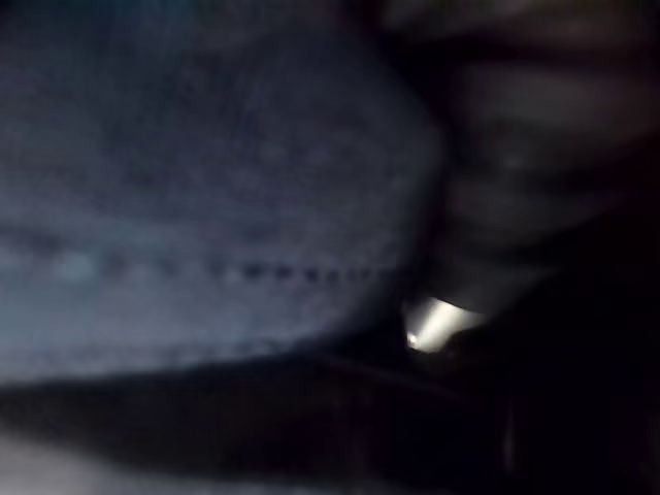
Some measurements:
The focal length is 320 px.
Operator: Quick one: depth of the spot at (368, 309)?
Robot: Approx. 6.3 centimeters
Operator: Give me the range from the camera to the spot at (56, 224).
Robot: Approx. 4.7 centimeters
Operator: How far is the spot at (367, 220) from where the picture was taken?
Robot: Approx. 6.2 centimeters
